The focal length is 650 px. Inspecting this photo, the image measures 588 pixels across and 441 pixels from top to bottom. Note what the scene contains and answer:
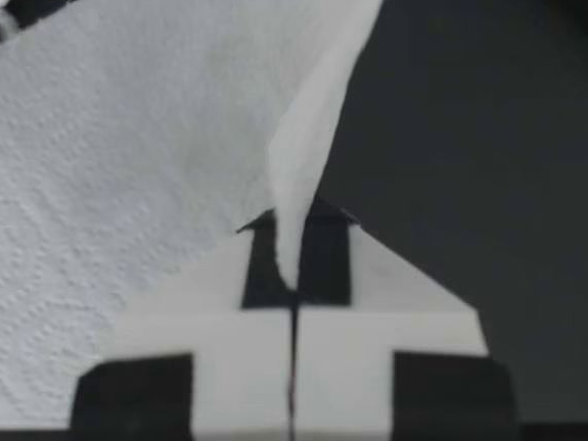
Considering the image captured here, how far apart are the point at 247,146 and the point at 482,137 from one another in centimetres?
8.1

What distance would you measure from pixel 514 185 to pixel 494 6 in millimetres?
64

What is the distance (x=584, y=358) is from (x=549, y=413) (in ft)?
0.073

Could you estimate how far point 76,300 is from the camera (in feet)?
0.581

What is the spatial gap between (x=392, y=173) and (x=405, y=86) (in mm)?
30

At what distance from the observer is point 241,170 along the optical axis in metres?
0.192

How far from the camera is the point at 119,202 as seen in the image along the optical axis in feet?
0.600

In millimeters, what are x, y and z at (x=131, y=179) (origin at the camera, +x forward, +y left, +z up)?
(184, 46, 12)

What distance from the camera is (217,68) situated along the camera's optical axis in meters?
0.194

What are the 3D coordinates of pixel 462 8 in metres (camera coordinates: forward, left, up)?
(0.224, -0.058, 0.073)

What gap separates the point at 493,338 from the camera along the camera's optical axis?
20.9 cm

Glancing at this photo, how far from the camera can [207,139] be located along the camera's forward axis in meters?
0.191

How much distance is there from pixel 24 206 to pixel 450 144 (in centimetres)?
13.2

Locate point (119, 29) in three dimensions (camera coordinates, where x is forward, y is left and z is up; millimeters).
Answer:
(189, 51, 56)

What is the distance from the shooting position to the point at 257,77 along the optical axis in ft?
0.645

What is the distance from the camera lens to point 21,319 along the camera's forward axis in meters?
0.173

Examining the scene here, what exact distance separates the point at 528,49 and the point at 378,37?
5.6 centimetres

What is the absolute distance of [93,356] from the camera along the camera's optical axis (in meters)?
0.176
